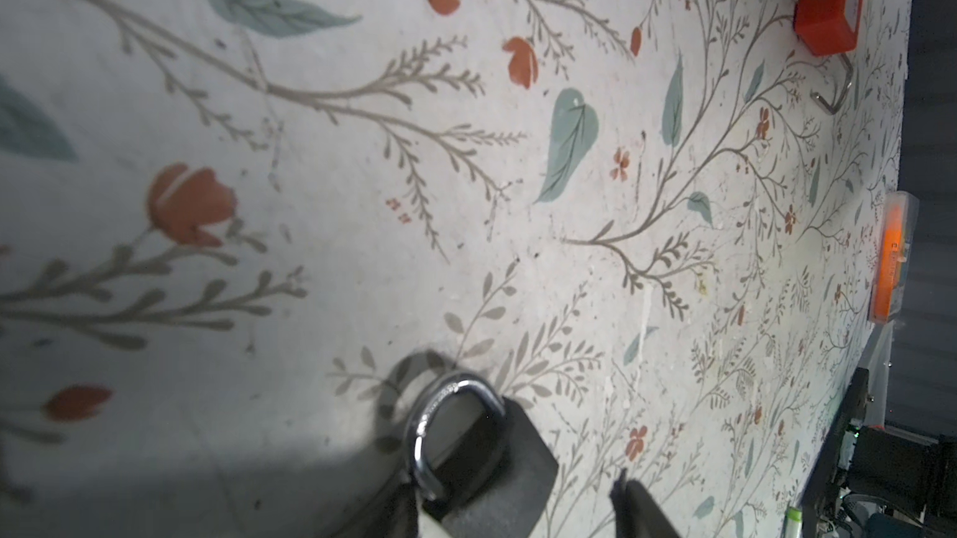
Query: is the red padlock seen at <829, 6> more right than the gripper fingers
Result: Yes
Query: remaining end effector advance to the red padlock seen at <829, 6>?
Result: Approximately 18.6 centimetres
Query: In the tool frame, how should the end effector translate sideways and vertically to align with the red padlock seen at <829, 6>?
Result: Right 16.5 centimetres, up 10.4 centimetres
